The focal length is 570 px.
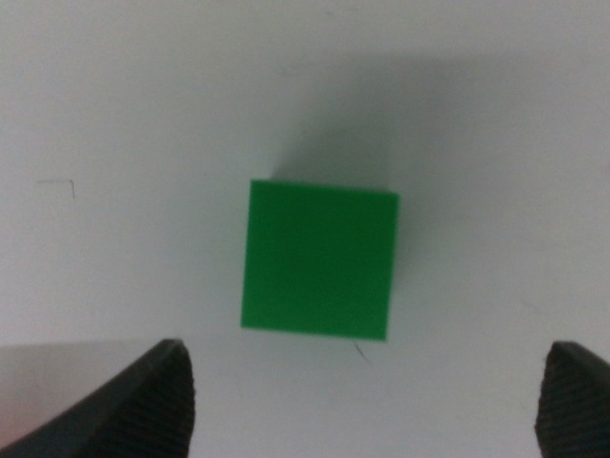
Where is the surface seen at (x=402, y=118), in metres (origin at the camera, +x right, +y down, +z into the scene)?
(0.040, -0.045, 0.233)

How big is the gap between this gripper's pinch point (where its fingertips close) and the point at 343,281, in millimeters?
71

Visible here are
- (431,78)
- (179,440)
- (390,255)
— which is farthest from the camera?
(431,78)

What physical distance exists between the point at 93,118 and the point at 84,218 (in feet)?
0.133

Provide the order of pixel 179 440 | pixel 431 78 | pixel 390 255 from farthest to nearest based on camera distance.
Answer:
pixel 431 78 > pixel 390 255 > pixel 179 440

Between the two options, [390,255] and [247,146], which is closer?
[390,255]

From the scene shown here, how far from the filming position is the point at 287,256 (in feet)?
0.611

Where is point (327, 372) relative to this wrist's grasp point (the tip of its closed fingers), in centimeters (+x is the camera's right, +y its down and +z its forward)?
(-0.3, 2.7, 12.1)

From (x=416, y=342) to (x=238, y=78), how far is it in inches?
5.15

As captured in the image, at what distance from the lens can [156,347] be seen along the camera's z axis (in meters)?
0.113

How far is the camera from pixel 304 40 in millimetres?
233

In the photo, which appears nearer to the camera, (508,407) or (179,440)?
(179,440)

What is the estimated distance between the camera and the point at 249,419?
0.793ft

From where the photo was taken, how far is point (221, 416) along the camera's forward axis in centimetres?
24.2

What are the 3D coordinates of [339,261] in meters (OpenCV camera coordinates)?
(0.011, 0.011, 0.186)

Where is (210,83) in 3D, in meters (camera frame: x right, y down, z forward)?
(-0.038, -0.059, 0.236)

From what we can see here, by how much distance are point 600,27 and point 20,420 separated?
287mm

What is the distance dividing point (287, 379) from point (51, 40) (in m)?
0.169

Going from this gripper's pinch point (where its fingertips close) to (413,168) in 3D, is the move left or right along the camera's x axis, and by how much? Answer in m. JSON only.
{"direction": "right", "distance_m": 0.033}

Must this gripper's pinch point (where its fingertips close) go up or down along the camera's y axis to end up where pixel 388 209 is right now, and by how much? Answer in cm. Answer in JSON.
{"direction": "up", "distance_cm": 3.9}

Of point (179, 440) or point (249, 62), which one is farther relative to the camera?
point (249, 62)

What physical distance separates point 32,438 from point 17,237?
0.183 meters

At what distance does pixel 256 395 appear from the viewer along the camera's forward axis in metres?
0.241

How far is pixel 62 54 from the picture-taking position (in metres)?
0.238

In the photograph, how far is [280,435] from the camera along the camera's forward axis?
241 millimetres

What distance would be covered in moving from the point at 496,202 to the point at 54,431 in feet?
0.632

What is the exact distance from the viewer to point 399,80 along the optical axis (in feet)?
0.761
